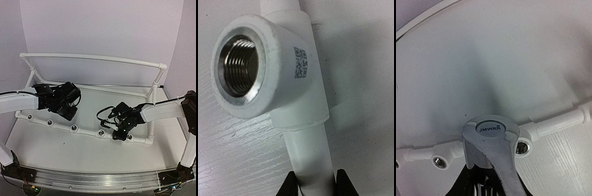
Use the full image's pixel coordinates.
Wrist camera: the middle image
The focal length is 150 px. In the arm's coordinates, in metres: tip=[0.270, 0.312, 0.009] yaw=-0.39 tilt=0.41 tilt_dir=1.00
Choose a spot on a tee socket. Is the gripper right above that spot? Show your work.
Tee socket: at (240, 70)
Going straight down, the gripper lands at: (320, 175)
Error right in the image ≈ -0.038 m
Error up in the image ≈ 0.068 m
Image right, in the arm's axes = (cos(yaw), sin(yaw)) = (cos(-0.39), sin(-0.39)) = (0.925, -0.380)
Image up, in the arm's axes = (-sin(yaw), cos(yaw)) = (0.380, 0.925)
Move = error right · image right + error up · image up = -0.038 · (0.925, -0.380) + 0.068 · (0.380, 0.925) = (-0.009, 0.077) m
Target = tip + move = (0.270, 0.312) + (-0.009, 0.077) = (0.261, 0.389) m
Distance to move = √((-0.009)² + 0.077²) = 0.078 m
Lined up (within 0.02 m)? 0.078 ≥ 0.02, so no
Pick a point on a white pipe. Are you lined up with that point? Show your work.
White pipe: at (310, 157)
Going straight down, the gripper lands at: (320, 175)
Error right in the image ≈ -0.007 m
Error up in the image ≈ 0.021 m
Image right, in the arm's axes = (cos(yaw), sin(yaw)) = (cos(-0.39), sin(-0.39)) = (0.925, -0.380)
Image up, in the arm's axes = (-sin(yaw), cos(yaw)) = (0.380, 0.925)
Move = error right · image right + error up · image up = -0.007 · (0.925, -0.380) + 0.021 · (0.380, 0.925) = (0.002, 0.022) m
Target = tip + move = (0.270, 0.312) + (0.002, 0.022) = (0.272, 0.334) m
Distance to move = √(0.002² + 0.022²) = 0.022 m
Lined up (within 0.02 m)? 0.022 ≥ 0.02, so no
